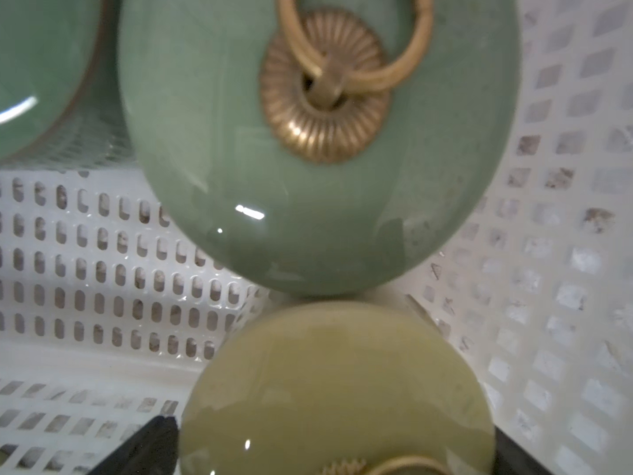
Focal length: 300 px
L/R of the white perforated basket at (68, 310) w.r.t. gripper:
Left
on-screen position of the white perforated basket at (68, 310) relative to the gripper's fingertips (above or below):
Above
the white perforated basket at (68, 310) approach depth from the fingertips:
0.06 meters
